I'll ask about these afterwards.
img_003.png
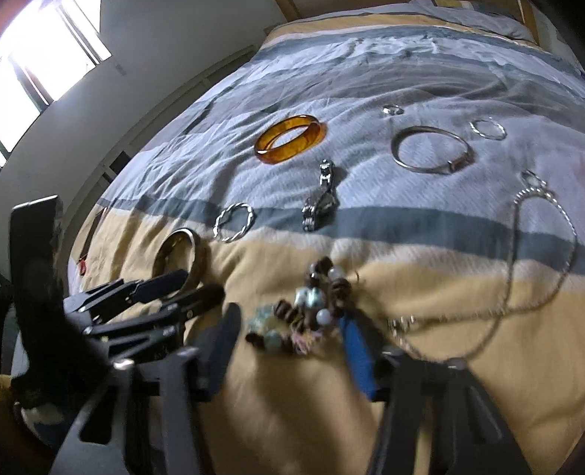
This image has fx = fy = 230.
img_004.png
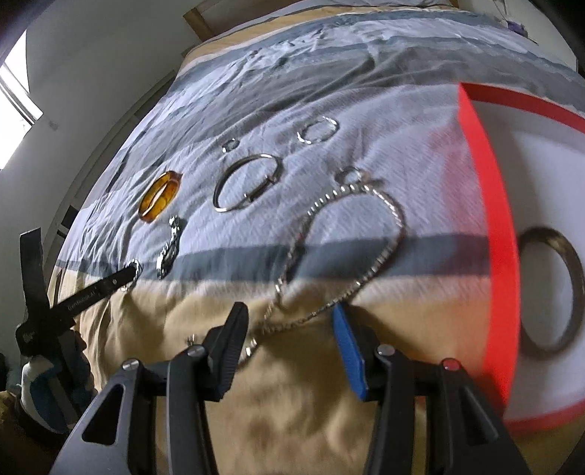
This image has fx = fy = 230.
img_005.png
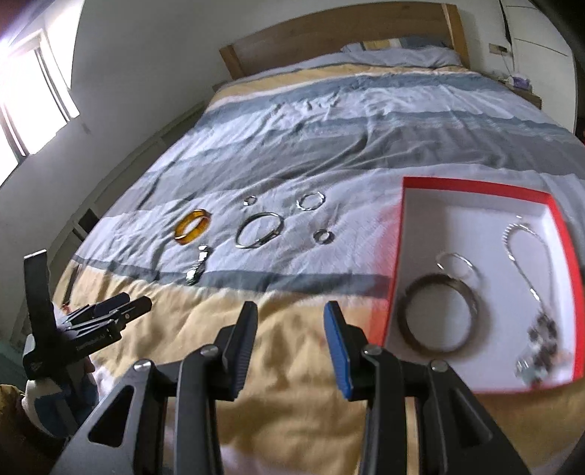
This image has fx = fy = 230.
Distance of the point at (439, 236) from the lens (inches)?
8.1 in.
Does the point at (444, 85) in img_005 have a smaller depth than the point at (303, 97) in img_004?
No.
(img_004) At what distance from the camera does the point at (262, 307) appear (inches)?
5.0 in.
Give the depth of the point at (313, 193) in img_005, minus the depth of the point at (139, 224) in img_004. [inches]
2.8 in.
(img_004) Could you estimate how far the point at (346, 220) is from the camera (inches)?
5.4 in.
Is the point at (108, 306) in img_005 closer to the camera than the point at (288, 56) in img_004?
Yes.
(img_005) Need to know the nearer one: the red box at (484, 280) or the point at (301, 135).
The red box at (484, 280).
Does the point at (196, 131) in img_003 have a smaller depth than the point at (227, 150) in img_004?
No.
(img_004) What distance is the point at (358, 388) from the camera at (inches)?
2.4 in.
